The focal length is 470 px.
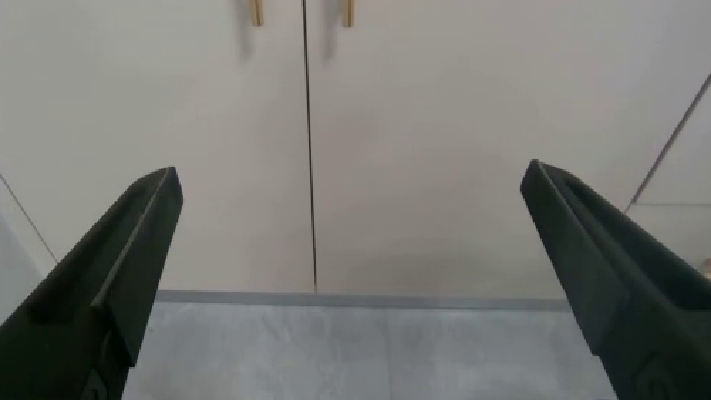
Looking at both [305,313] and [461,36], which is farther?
[305,313]

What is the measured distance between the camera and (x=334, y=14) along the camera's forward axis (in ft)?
1.259

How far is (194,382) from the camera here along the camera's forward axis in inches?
26.11

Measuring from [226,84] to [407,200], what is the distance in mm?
232

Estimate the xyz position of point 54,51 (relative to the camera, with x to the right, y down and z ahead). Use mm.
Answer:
(-271, -134, 400)

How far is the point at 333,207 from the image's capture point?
53.4 cm

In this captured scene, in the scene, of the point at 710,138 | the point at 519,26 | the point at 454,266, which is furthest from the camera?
the point at 454,266

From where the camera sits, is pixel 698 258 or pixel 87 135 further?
pixel 698 258

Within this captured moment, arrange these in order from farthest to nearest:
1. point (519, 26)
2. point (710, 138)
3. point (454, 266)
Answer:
point (454, 266) > point (710, 138) > point (519, 26)

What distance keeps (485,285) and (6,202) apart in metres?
0.613

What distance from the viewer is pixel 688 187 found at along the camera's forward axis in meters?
0.532

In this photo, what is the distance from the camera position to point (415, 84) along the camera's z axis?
0.431 metres

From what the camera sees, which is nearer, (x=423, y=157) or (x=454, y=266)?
(x=423, y=157)

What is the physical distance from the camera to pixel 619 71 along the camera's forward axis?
0.431 meters

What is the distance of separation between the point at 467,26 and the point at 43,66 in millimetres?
382

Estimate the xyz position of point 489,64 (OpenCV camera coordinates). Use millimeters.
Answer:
(117, -119, 420)

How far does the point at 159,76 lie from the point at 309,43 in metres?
0.143

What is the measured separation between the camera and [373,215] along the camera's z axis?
545mm

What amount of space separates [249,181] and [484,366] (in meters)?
0.449

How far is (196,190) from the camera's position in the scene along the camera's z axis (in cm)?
51.4

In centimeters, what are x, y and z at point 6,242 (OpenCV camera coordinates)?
(-44.7, 5.5, 56.3)

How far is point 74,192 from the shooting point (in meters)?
0.517

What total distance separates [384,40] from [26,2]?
30.3cm
